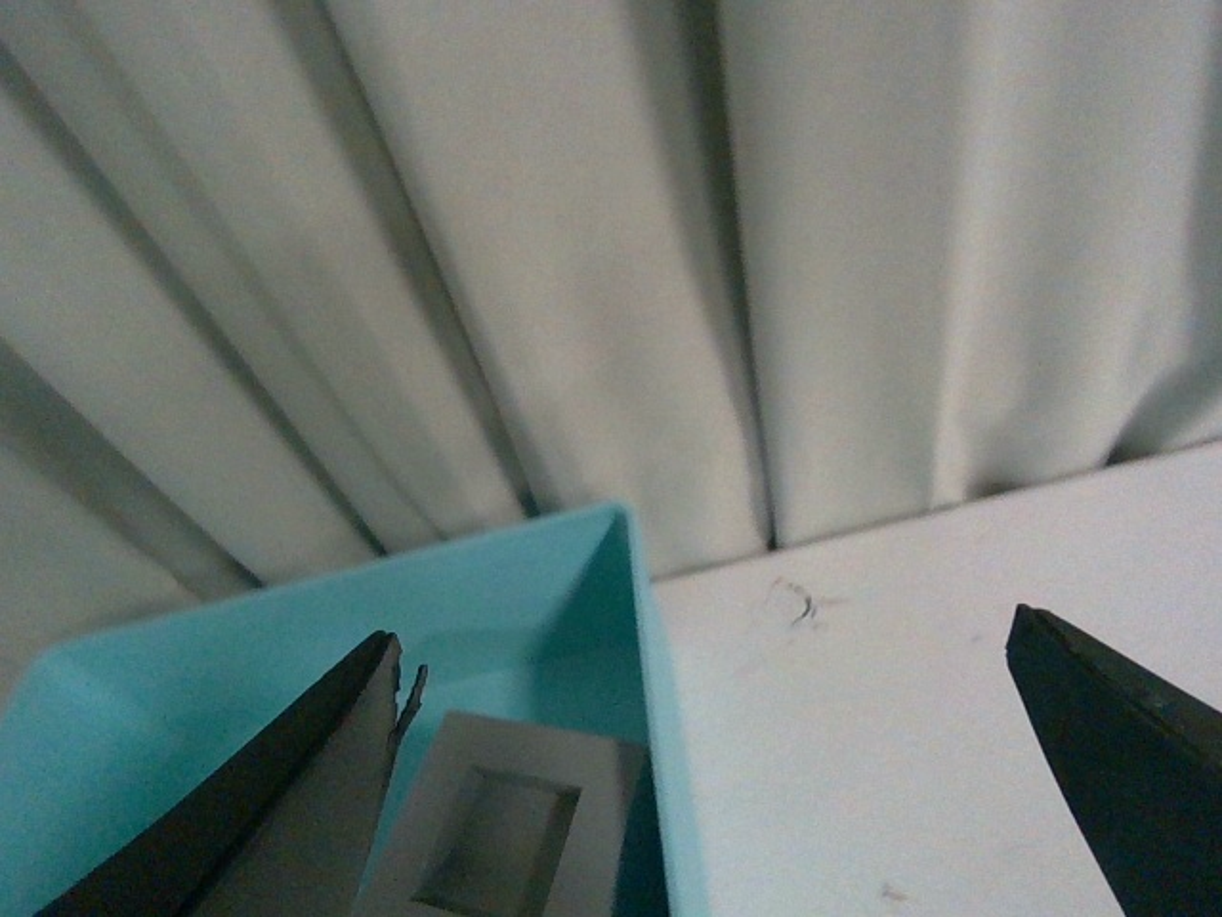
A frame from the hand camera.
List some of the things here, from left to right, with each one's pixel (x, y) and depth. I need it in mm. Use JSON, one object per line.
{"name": "white curtain", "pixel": [289, 289], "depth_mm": 271}
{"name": "dark gray box", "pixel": [501, 818], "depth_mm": 285}

